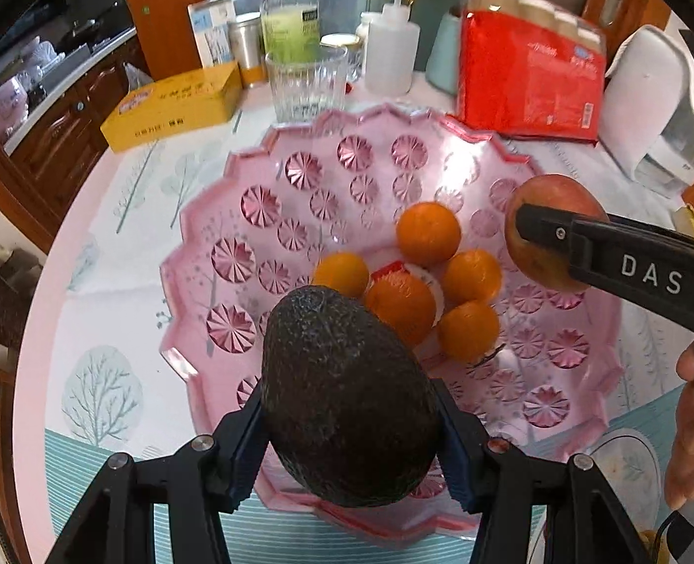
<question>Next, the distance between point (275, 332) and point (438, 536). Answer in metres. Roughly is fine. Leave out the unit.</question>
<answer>0.17</answer>
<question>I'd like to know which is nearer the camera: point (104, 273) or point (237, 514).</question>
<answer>point (237, 514)</answer>
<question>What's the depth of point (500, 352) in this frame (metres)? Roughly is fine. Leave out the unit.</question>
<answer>0.18</answer>
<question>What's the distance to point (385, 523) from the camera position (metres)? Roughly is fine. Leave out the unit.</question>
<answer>0.09</answer>
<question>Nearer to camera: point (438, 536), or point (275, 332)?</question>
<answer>point (275, 332)</answer>
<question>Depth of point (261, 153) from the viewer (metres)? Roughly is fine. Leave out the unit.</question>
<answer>0.19</answer>
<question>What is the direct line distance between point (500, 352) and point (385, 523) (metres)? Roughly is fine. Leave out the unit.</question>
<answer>0.13</answer>
